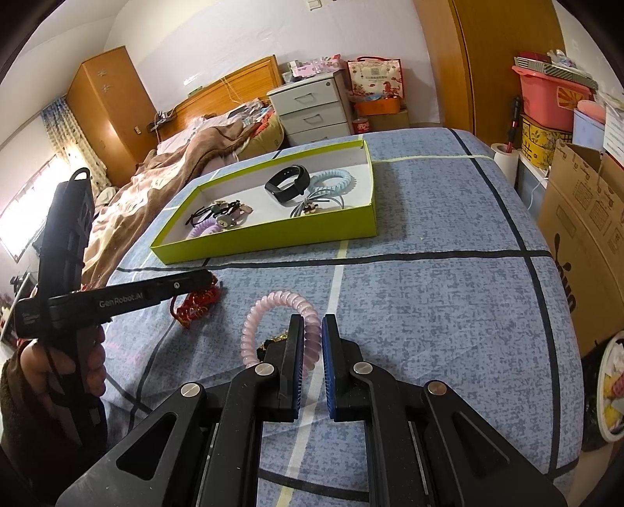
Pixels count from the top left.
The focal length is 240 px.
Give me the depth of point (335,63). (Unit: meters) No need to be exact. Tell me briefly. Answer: Point (335,63) is at a depth of 1.13 meters.
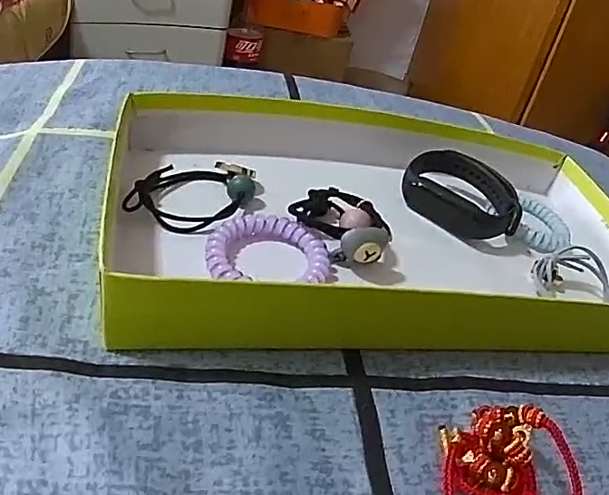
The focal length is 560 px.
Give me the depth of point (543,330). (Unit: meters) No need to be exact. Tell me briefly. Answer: Point (543,330) is at a depth of 0.22 meters.
